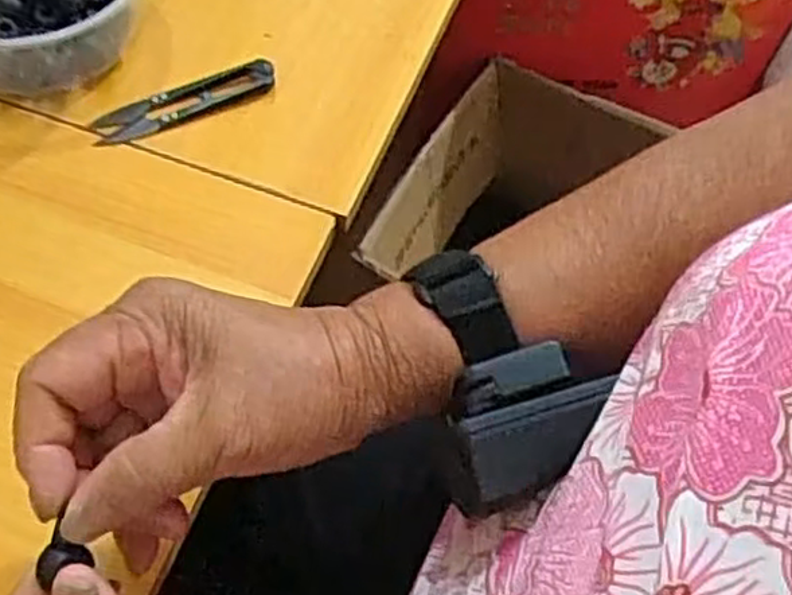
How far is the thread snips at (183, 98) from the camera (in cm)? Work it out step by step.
Endpoints: (95, 136), (274, 70)
Actual span ≈ 10.3 cm
Span in the image = √((274 − 95)² + (136 − 70)²) = 191 px
Focal length ≈ 910 px
Distance from the camera = focal length × actual span / span in the image = 910 × 10.3 / 191 = 49.1 cm
